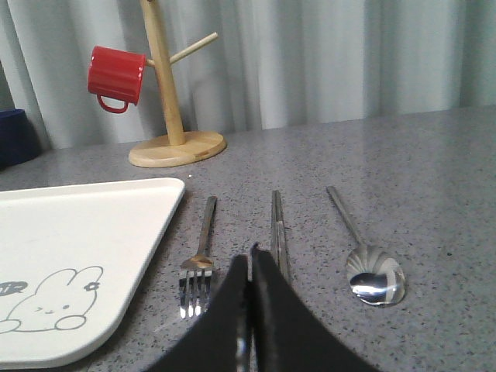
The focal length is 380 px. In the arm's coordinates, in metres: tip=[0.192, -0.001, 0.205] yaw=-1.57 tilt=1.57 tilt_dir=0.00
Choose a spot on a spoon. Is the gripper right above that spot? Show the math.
Spoon: at (364, 256)
Spot straight below the gripper: below the image
Gap right in the image ≈ 0.074 m
Gap up in the image ≈ 0.151 m
Image right, in the arm's axes = (cos(yaw), sin(yaw)) = (cos(-1.57), sin(-1.57)) = (0.001, -1.000)
Image up, in the arm's axes = (-sin(yaw), cos(yaw)) = (1.000, 0.001)
Move = gap right · image right + gap up · image up = 0.074 · (0.001, -1.000) + 0.151 · (1.000, 0.001) = (0.151, -0.074) m
Goal = tip + move = (0.192, -0.001) + (0.151, -0.074) = (0.343, -0.075) m
Distance to move = √(0.151² + (-0.074)²) = 0.168 m
Lined up (within 0.02 m)? 0.168 ≥ 0.02, so no
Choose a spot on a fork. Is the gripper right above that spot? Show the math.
Fork: at (200, 264)
Spot straight below the gripper: below the image
Gap right in the image ≈ -0.046 m
Gap up in the image ≈ 0.138 m
Image right, in the arm's axes = (cos(yaw), sin(yaw)) = (cos(-1.57), sin(-1.57)) = (0.001, -1.000)
Image up, in the arm's axes = (-sin(yaw), cos(yaw)) = (1.000, 0.001)
Move = gap right · image right + gap up · image up = -0.046 · (0.001, -1.000) + 0.138 · (1.000, 0.001) = (0.138, 0.046) m
Goal = tip + move = (0.192, -0.001) + (0.138, 0.046) = (0.330, 0.045) m
Distance to move = √(0.138² + 0.046²) = 0.145 m
Lined up (within 0.02 m)? 0.145 ≥ 0.02, so no
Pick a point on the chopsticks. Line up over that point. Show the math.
Chopsticks: at (278, 225)
Spot straight below the gripper: below the image
Gap right in the image ≈ 0.014 m
Gap up in the image ≈ 0.210 m
Image right, in the arm's axes = (cos(yaw), sin(yaw)) = (cos(-1.57), sin(-1.57)) = (0.001, -1.000)
Image up, in the arm's axes = (-sin(yaw), cos(yaw)) = (1.000, 0.001)
Move = gap right · image right + gap up · image up = 0.014 · (0.001, -1.000) + 0.210 · (1.000, 0.001) = (0.210, -0.014) m
Goal = tip + move = (0.192, -0.001) + (0.210, -0.014) = (0.402, -0.015) m
Distance to move = √(0.210² + (-0.014)²) = 0.210 m
Already lined up (within 0.02 m)? 0.210 ≥ 0.02, so no
